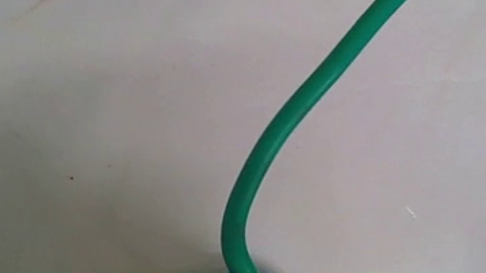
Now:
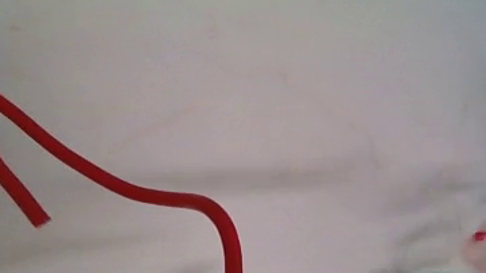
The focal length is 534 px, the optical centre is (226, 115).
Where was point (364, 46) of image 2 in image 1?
out of view
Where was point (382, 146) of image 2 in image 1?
out of view
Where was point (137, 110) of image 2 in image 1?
out of view
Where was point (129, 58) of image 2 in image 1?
out of view
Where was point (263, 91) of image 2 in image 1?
out of view
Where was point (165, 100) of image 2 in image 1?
out of view
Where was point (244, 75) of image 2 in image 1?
out of view
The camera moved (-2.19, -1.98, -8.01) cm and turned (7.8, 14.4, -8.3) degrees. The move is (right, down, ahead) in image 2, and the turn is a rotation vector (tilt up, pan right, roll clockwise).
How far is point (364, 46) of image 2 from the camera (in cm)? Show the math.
Match in image 1: out of view, so can't triangulate
Depth by eye ≈ 25.5 cm
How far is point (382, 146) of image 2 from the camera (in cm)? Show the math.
Match in image 1: out of view, so can't triangulate
Depth by eye ≈ 25.2 cm
